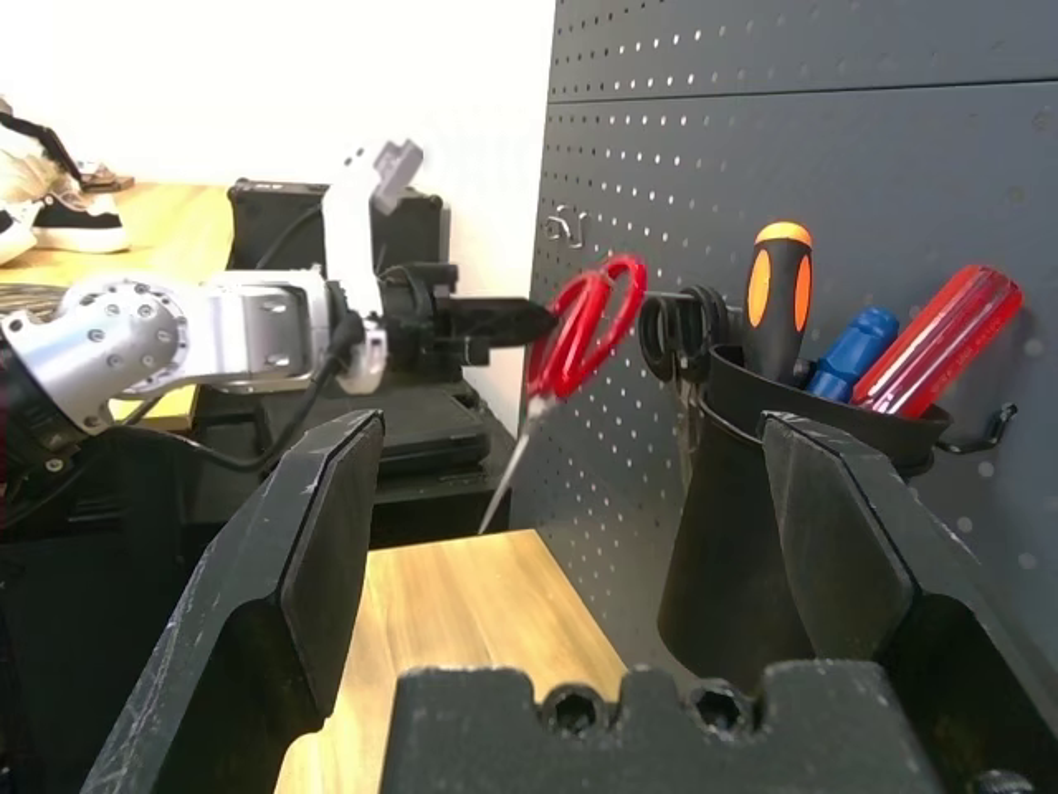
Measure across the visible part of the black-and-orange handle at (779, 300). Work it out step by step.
Real size ≈ 2.4 cm
Edges: (745, 296), (809, 304)
Size in the image = √((809 − 745)² + (304 − 296)²) = 64 px
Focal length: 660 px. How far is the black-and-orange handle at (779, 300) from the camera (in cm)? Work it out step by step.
Distance = focal length × real size ÷ size in the image = 660 × 2.4 ÷ 64 = 24.8 cm
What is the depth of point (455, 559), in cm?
63.3
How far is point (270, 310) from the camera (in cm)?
29.6
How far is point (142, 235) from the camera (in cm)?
125.2
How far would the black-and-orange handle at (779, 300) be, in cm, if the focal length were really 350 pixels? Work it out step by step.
Distance = focal length × real size ÷ size in the image = 350 × 2.4 ÷ 64 = 13.1 cm
